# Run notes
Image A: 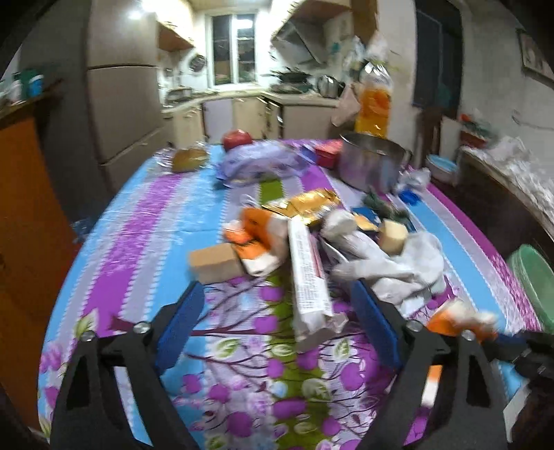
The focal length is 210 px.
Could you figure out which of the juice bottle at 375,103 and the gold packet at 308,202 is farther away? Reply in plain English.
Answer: From the camera's viewpoint, the farther of the juice bottle at 375,103 and the gold packet at 308,202 is the juice bottle.
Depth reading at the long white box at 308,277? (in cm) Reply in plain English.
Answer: Seen from the camera, the long white box at 308,277 lies at a depth of 17.2 centimetres.
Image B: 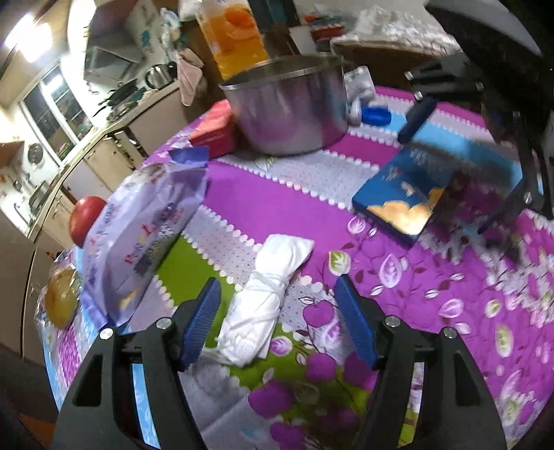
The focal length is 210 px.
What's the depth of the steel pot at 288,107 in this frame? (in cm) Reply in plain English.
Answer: The camera depth at the steel pot at 288,107 is 17.1 centimetres.
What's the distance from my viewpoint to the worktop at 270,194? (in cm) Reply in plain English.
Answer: Relative to the camera, the worktop at 270,194 sits at a depth of 18.9 centimetres.
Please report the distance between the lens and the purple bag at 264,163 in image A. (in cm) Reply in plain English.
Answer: The z-distance from the camera to the purple bag at 264,163 in image A is 37.8 centimetres.
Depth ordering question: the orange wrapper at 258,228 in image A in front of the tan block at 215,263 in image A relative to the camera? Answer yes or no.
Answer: No
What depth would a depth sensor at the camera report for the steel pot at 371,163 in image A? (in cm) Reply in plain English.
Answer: Seen from the camera, the steel pot at 371,163 in image A lies at a depth of 34.9 centimetres.
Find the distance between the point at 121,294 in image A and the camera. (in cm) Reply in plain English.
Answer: Seen from the camera, the point at 121,294 in image A lies at a depth of 20.3 centimetres.
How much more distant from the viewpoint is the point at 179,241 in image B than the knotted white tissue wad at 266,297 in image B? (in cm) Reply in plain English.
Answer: Along the depth axis, the point at 179,241 in image B lies beyond the knotted white tissue wad at 266,297 in image B by 7.2 centimetres.
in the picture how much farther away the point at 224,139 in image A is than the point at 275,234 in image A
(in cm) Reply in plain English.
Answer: Relative to the point at 275,234 in image A, the point at 224,139 in image A is further back by 23.3 centimetres.
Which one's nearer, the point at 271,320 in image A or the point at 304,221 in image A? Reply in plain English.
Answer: Weighing the point at 271,320 in image A against the point at 304,221 in image A for camera distance, the nearer is the point at 271,320 in image A.
